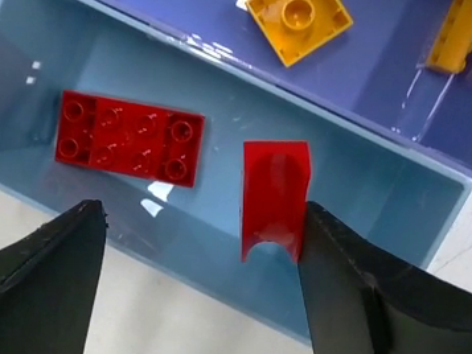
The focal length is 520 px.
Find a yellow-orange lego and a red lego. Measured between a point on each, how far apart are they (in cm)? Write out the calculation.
Yellow-orange lego: at (298, 12), depth ≈ 20.8 cm
Red lego: at (115, 135), depth ≈ 22.2 cm
Gap across the image ≈ 9.1 cm
Depth gap = 22.2 - 20.8 = 1.4 cm
Distance = sqrt(gap across the image^2 + depth gap^2) = sqrt(9.1^2 + 1.4^2) = 9.2 cm
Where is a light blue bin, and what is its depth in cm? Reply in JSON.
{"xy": [48, 41], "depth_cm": 20.7}
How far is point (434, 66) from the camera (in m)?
0.22
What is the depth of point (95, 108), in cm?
22.3
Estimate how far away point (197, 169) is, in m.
0.24
